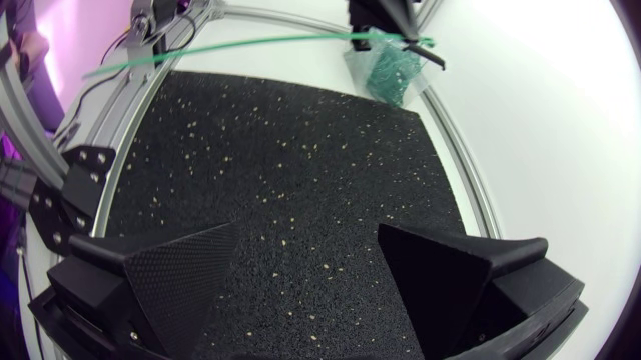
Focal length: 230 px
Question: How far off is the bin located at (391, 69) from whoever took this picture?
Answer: About 428 mm

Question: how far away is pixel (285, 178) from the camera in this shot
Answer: About 313 mm

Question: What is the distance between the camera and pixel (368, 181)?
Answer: About 355 mm

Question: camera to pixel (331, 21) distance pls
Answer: About 660 mm

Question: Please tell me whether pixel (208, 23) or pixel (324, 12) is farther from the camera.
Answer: Pixel (324, 12)

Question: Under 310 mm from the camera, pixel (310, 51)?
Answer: No

